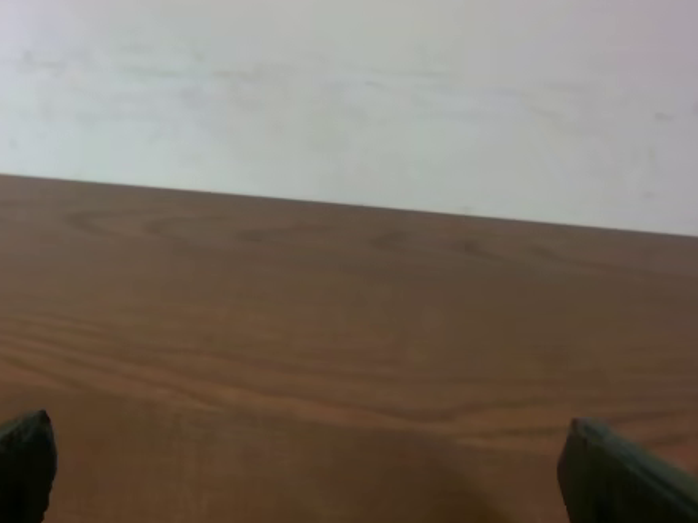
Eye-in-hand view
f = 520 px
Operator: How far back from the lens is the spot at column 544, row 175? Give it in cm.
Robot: about 59.1 centimeters
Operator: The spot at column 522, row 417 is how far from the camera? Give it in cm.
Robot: about 34.1 centimeters
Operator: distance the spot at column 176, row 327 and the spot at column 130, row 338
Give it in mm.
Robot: about 35 millimeters
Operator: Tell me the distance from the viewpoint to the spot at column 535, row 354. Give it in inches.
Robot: about 15.8 inches
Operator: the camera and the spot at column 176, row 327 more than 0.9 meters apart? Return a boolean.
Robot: false
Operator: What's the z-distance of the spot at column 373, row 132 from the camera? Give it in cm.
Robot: about 57.8 centimeters
